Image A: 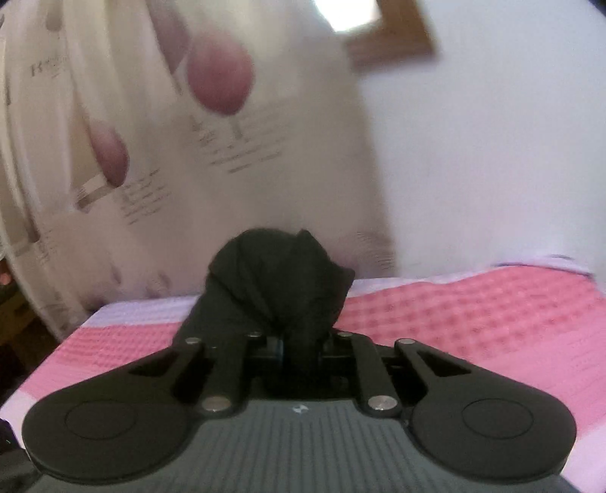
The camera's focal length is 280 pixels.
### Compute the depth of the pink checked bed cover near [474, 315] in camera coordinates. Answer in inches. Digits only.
11.9

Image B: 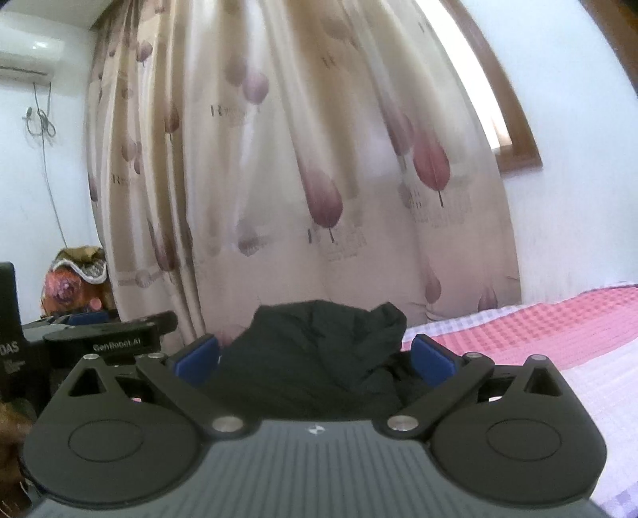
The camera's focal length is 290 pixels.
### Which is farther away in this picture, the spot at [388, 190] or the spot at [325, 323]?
spot at [388, 190]

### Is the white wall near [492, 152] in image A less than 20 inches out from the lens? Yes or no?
Yes

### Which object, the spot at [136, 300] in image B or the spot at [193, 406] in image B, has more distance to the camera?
spot at [136, 300] in image B

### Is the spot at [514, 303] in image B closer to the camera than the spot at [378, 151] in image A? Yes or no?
No

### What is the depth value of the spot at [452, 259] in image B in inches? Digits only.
24.6

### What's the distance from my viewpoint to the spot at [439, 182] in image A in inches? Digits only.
14.2

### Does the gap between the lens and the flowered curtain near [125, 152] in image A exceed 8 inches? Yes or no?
Yes

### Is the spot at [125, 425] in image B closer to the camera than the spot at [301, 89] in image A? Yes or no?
Yes

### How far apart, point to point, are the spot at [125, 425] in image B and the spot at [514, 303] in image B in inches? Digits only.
30.0

